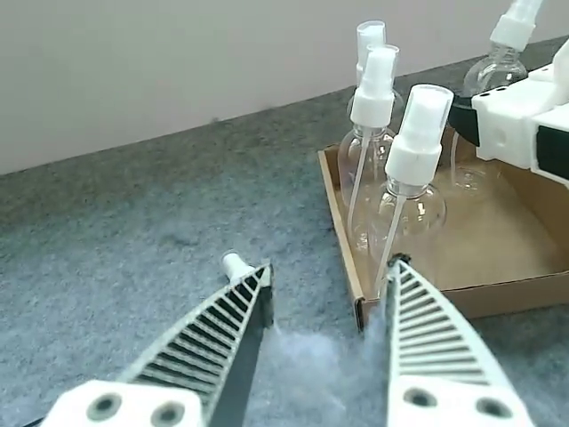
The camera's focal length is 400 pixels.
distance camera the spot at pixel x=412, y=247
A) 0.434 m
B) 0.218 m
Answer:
B
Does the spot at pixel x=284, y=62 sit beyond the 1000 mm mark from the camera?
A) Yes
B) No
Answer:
B
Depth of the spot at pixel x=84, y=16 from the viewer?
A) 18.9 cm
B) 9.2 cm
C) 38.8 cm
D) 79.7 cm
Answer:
C
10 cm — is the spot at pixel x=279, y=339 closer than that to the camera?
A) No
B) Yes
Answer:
A
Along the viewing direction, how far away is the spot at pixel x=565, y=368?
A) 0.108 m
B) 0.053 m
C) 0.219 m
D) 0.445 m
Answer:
C
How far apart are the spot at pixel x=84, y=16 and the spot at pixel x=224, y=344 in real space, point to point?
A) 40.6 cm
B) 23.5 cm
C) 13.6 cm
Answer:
A
